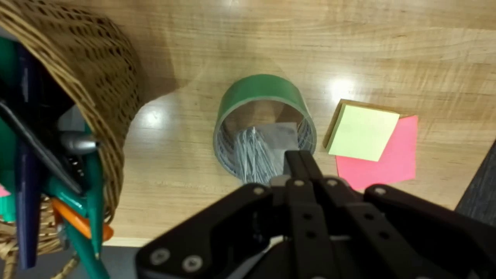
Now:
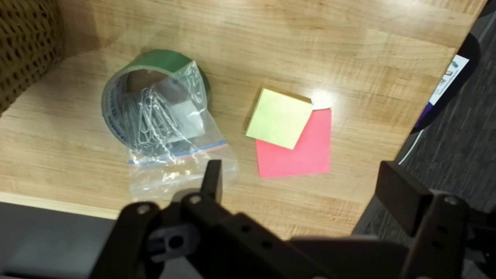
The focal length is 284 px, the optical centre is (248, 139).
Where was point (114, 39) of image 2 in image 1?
[191, 78]
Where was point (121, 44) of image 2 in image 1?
[198, 82]
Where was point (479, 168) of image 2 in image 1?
out of view
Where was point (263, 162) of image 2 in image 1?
[344, 177]
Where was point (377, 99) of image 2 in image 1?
[466, 98]
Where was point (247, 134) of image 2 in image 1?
[330, 152]
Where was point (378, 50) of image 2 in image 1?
[467, 48]
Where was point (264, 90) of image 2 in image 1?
[346, 106]
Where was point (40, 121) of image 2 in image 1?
hidden
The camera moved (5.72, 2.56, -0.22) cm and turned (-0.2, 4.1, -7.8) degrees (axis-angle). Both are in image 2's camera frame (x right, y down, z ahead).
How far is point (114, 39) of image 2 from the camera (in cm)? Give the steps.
Match in image 1: (191, 78)
Lens distortion: small
Without the rotation = (191, 78) rotated by (0.2, -4.1, 7.8) degrees = (179, 67)
Shift in x = 179 - 114 = 65 px
Pixels from centre = 179 - 248 = -69 px
Depth = (focal length · move right - pixels from centre · move ahead) / shift = (284 · 5.72 - (-69) · (-0.22)) / 65 = (1624.48 - 15.18) / 65 = 1609.3 / 65 = 24.8 cm
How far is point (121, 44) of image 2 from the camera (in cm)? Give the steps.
Match in image 1: (198, 82)
Lens distortion: small
Without the rotation = (198, 82) rotated by (0.2, -4.1, 7.8) degrees = (185, 72)
Shift in x = 185 - 121 = 64 px
Pixels from centre = 185 - 248 = -63 px
Depth = (focal length · move right - pixels from centre · move ahead) / shift = (284 · 5.72 - (-63) · (-0.22)) / 64 = (1624.48 - 13.86) / 64 = 1610.62 / 64 = 25.2 cm
